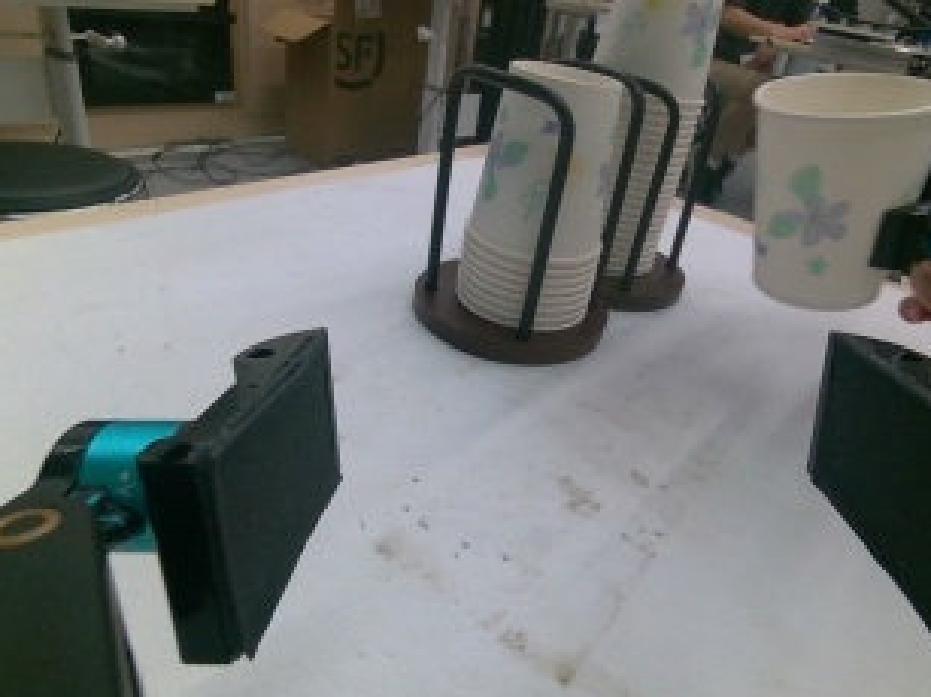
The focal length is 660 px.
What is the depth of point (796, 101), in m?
0.27
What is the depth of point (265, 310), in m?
0.33
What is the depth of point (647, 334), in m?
0.38
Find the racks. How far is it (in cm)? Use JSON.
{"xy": [559, 162], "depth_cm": 27.9}
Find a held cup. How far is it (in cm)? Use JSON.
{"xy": [844, 189], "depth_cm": 24.4}
